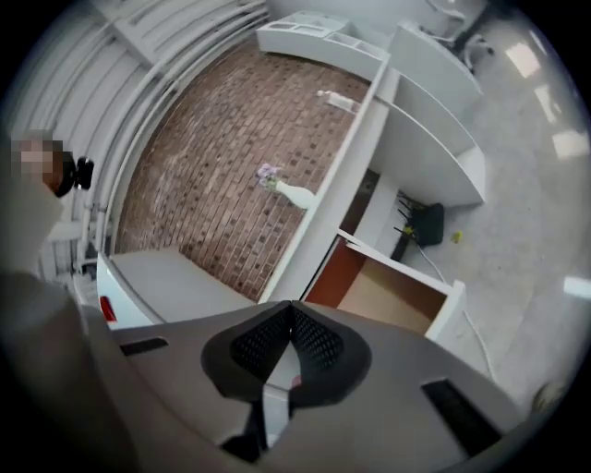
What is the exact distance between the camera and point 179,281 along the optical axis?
620 mm

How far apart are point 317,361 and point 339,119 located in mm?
1274

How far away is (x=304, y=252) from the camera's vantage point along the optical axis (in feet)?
1.159

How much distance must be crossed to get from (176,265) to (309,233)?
0.880 meters

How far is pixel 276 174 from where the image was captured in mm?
709

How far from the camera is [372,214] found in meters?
0.750

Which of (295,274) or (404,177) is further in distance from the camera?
(404,177)

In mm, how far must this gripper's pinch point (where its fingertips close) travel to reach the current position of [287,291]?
271

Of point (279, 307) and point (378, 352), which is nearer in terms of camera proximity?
point (378, 352)

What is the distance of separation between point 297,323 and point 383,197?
893mm

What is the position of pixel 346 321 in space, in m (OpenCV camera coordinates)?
(0.030, 0.050, 0.069)

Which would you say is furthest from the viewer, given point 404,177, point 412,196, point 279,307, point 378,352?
point 412,196

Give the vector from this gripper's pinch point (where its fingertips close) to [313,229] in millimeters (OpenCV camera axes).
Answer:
(58, -63, 245)

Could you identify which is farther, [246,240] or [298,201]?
[246,240]

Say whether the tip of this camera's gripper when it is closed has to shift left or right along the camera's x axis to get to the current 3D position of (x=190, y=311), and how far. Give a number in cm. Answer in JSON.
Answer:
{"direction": "left", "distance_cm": 45.0}

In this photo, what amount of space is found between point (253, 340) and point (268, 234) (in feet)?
2.792

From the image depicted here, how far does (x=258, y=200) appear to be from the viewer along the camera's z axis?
0.892m

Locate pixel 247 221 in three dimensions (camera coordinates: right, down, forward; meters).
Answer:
(-0.307, -0.082, 0.899)

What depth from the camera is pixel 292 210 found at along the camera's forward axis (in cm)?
89.0

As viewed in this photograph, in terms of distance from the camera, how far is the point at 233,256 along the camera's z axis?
911 mm

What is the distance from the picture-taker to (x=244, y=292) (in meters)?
0.920

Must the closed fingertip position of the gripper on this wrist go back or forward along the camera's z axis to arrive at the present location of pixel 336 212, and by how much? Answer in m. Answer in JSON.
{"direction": "forward", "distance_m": 0.248}

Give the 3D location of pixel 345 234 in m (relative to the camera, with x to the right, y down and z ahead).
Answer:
(0.136, 0.002, 0.350)

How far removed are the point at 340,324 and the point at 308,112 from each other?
125.6 cm

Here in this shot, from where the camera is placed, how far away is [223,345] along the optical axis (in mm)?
45

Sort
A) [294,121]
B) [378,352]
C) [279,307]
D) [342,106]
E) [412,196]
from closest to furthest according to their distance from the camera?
1. [378,352]
2. [279,307]
3. [342,106]
4. [412,196]
5. [294,121]

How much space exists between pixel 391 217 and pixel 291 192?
0.657 metres
